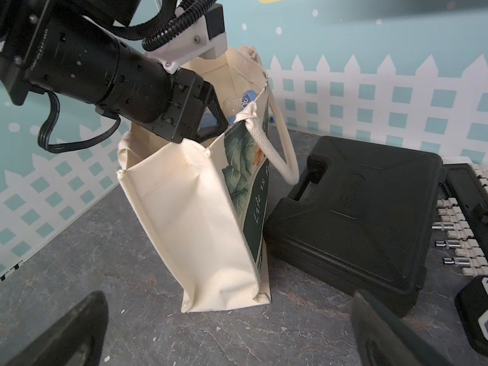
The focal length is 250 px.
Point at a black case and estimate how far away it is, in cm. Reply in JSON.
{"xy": [353, 233], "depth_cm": 32.0}
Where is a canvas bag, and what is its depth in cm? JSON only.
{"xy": [195, 188], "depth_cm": 25.7}
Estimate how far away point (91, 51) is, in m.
0.178
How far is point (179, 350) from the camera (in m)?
0.337
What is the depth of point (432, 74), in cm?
41.6
